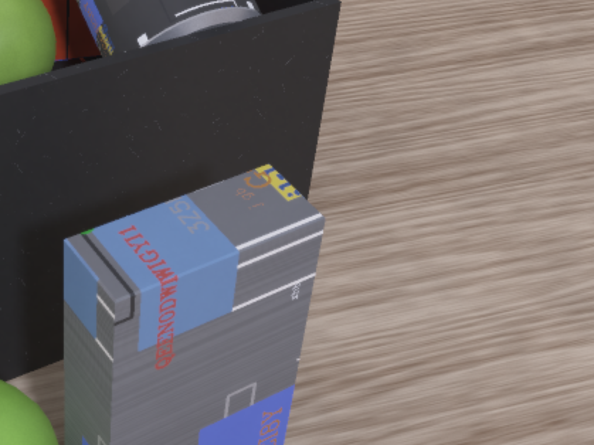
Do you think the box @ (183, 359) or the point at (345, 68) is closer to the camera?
the box @ (183, 359)

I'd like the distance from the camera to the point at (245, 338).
46 centimeters

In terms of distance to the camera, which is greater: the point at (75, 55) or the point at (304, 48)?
the point at (75, 55)

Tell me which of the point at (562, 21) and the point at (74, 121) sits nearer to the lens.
the point at (74, 121)

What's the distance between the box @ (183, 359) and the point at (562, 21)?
55 centimeters

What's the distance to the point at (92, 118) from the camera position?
51 centimeters

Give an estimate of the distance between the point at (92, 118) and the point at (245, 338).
12 centimeters

